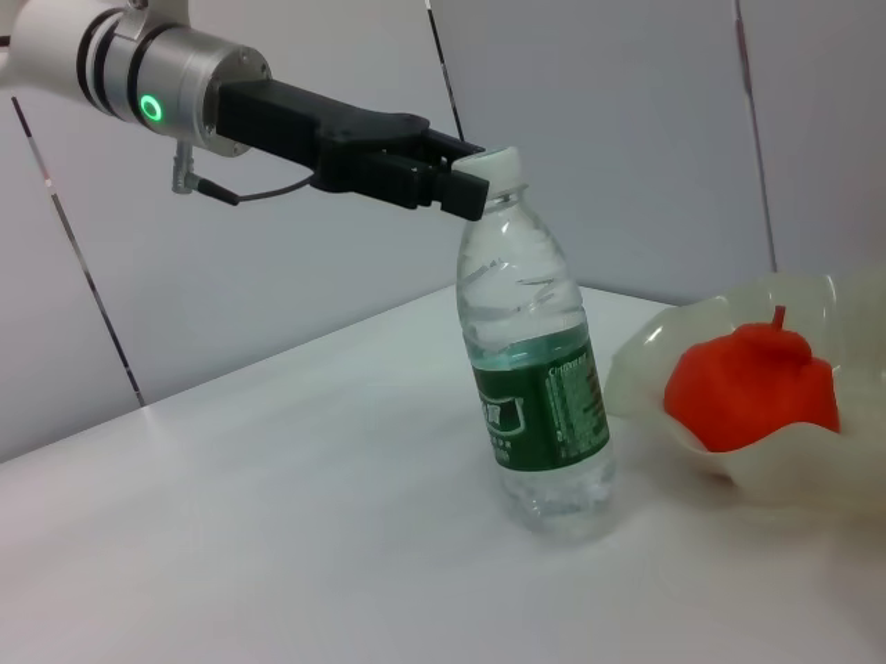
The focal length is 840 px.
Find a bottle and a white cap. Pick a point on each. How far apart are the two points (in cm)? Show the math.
Bottle: pixel (521, 310), depth ≈ 41.2 cm
White cap: pixel (500, 166), depth ≈ 39.3 cm
Offset across the image ≈ 6.8 cm
Depth offset = 41.2 − 39.3 = 1.9 cm
Distance = √(offset across the image² + depth offset²) = √(6.8² + 1.9²) = 7.1 cm
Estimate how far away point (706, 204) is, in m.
0.628
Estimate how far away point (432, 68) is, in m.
0.880
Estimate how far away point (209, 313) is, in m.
0.840
